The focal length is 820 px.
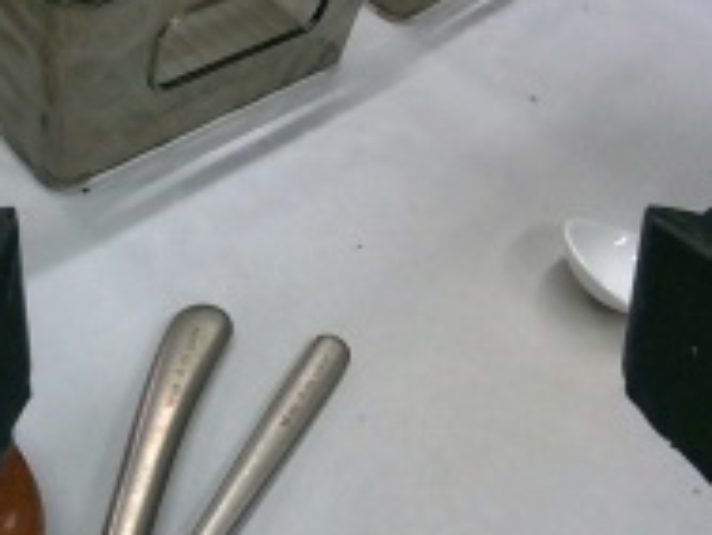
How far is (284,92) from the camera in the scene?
329 mm

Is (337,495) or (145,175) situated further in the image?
(145,175)

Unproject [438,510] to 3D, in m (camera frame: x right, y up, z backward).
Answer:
(0.022, -0.067, -0.239)

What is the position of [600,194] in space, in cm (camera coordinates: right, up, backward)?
(10.0, 3.1, -35.2)

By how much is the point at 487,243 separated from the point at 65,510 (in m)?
0.177

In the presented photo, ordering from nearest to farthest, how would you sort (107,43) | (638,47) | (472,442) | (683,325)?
(683,325), (107,43), (472,442), (638,47)

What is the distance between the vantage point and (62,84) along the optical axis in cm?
22.6

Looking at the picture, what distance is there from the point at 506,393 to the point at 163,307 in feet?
0.368

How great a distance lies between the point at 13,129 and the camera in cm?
25.7

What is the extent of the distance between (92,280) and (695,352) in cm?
19.7

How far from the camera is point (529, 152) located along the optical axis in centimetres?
35.4

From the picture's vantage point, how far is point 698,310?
8.5 centimetres

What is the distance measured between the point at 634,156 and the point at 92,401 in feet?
0.863

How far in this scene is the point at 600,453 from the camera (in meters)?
0.269

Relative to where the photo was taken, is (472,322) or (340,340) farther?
(472,322)

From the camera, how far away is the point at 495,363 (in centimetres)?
27.7

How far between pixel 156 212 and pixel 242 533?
0.109 m

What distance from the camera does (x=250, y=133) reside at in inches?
12.15

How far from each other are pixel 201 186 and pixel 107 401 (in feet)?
0.294

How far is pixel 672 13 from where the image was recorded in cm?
47.5

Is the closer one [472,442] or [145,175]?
[472,442]

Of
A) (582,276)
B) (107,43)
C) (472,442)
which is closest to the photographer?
(107,43)

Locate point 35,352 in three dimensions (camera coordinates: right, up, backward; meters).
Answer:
(-0.091, -0.024, -0.226)
